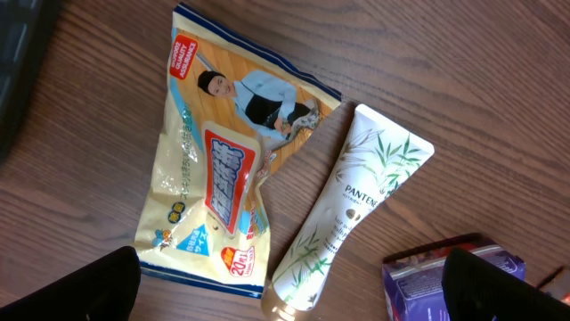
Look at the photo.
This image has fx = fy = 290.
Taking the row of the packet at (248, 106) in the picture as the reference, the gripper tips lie below it.
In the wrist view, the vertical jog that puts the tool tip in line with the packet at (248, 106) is 18 millimeters up.
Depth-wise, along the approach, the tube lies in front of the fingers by 148 millimeters.
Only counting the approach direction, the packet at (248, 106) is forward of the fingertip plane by 126 millimeters.
